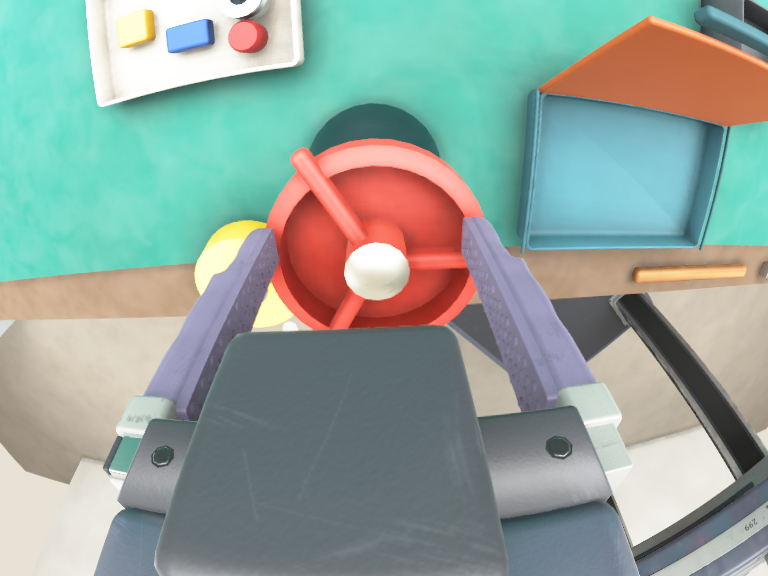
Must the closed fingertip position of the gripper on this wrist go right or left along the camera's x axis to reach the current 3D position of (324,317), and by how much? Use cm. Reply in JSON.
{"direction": "left", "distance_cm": 2.4}

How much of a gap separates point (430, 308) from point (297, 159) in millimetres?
102

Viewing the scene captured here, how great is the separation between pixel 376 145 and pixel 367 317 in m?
0.10

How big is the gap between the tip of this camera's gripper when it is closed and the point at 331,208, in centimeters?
2.1

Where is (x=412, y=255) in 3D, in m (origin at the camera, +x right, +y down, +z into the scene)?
(0.013, -0.014, 0.172)

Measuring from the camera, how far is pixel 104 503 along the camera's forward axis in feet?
5.26

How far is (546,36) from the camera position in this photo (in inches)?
10.21

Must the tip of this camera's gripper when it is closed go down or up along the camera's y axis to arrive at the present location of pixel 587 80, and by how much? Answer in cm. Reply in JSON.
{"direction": "up", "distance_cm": 12.0}

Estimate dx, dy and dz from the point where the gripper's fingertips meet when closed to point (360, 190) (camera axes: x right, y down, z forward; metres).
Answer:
(-0.004, -0.024, 0.009)

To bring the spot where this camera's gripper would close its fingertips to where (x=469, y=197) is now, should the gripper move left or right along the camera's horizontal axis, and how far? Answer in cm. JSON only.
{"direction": "right", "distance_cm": 4.3}

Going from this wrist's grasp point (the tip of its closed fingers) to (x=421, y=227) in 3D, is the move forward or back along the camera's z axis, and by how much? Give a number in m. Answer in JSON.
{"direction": "forward", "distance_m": 0.020}

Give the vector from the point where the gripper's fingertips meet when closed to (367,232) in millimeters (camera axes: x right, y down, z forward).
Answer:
(0, -3, 2)

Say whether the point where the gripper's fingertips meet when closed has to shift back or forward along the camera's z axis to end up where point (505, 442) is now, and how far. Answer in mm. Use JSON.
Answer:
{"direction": "back", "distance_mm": 109}

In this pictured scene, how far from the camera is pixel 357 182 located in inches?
6.85

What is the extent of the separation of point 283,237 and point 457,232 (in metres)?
0.08

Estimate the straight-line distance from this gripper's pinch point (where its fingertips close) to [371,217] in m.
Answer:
0.02

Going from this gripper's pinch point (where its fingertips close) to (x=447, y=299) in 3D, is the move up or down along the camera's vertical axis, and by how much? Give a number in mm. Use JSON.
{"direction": "down", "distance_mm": 27}

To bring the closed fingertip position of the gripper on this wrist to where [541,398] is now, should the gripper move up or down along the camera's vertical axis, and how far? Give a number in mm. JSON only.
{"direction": "down", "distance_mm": 46}

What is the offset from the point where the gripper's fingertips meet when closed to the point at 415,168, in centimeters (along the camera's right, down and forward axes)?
(1.9, -2.7, -1.4)

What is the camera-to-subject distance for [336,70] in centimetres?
27.5
